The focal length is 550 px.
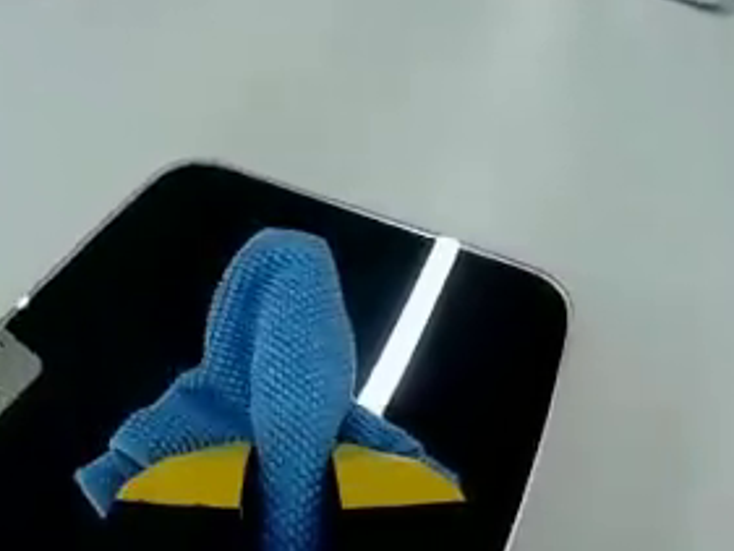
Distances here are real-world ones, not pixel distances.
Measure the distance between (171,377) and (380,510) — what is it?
0.276ft

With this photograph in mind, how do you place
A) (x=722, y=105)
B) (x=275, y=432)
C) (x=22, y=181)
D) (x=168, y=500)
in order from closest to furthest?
1. (x=168, y=500)
2. (x=275, y=432)
3. (x=22, y=181)
4. (x=722, y=105)

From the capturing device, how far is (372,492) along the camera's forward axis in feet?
0.297

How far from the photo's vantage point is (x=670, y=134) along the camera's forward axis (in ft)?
0.863

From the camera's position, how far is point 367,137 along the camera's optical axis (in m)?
0.237

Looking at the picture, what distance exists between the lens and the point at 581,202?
0.218 m

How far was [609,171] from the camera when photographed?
23.4 cm

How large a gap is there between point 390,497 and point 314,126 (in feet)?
0.606

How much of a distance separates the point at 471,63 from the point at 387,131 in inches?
3.62

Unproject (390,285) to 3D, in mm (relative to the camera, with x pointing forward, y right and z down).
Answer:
(176, 8, 3)

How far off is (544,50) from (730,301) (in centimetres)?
20.3

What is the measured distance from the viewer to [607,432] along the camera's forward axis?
149 mm

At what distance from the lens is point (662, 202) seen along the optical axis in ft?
0.730

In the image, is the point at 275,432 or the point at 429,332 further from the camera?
the point at 429,332

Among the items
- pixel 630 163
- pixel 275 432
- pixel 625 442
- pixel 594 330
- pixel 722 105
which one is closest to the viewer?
pixel 275 432

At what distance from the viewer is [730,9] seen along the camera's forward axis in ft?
1.524

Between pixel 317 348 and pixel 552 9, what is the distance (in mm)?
366

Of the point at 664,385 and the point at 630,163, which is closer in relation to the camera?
the point at 664,385

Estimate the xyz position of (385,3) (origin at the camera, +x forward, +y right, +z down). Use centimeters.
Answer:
(35.0, 1.8, -18.6)

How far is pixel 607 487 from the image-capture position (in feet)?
0.453

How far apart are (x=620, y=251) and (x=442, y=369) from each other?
9.5 centimetres

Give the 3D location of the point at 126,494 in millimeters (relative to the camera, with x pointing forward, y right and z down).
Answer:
(82, -39, 38)

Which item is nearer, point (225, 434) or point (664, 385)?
point (225, 434)
